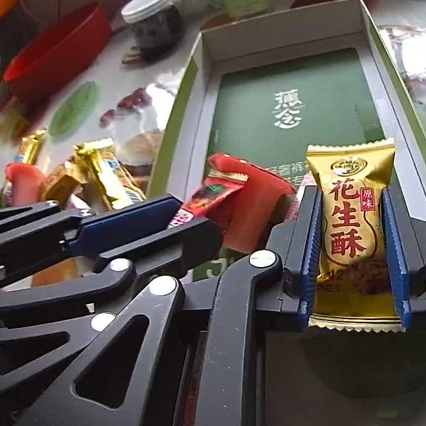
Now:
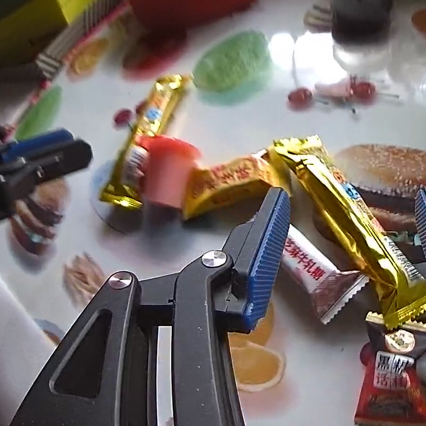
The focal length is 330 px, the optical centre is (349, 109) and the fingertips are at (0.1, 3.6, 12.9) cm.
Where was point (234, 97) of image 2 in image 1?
[70, 133]
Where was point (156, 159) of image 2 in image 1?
[14, 184]
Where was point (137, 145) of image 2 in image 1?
[8, 180]
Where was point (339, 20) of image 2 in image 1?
[143, 51]
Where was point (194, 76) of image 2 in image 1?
[49, 128]
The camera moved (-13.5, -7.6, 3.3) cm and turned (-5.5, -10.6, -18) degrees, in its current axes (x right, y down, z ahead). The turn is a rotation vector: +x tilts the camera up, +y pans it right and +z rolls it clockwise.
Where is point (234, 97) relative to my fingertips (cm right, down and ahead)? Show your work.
Match in image 1: (70, 133)
Lens distortion: too large to triangulate
Depth by eye ≈ 26.7 cm
Right of the camera ≈ -9.7 cm
Down from the camera ≈ -1.0 cm
Offset = (right, down, depth) − fingertips = (-9.7, -1.0, 26.7) − (0.1, 3.6, 12.9) = (-9.8, -4.6, 13.8) cm
Between the fingers? no
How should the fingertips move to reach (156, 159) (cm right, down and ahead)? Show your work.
Match in image 1: (14, 184)
Lens distortion: too large to triangulate
Depth by eye ≈ 18.7 cm
Right of the camera ≈ -12.6 cm
Down from the camera ≈ 3.3 cm
Offset = (right, down, depth) − fingertips = (-12.6, 3.3, 18.7) − (0.1, 3.6, 12.9) = (-12.7, -0.3, 5.8) cm
Between the fingers? no
